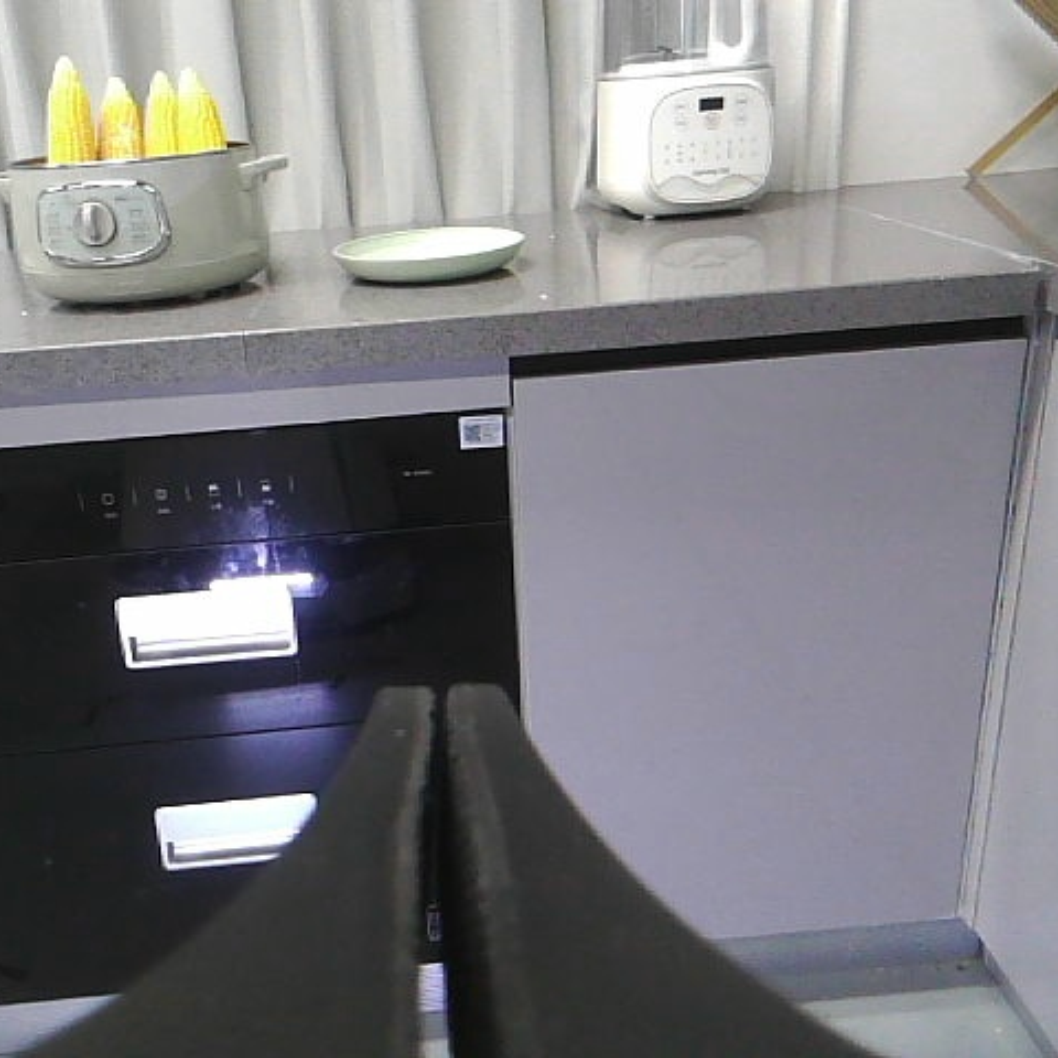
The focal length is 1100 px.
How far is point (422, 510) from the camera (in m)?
1.015
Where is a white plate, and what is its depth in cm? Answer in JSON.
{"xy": [483, 247], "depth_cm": 106.8}
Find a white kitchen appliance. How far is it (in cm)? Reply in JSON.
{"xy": [686, 104], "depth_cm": 128.6}
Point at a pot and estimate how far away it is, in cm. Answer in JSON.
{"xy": [170, 225], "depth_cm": 101.5}
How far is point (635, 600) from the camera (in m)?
1.055
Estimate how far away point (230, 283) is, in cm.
109.0
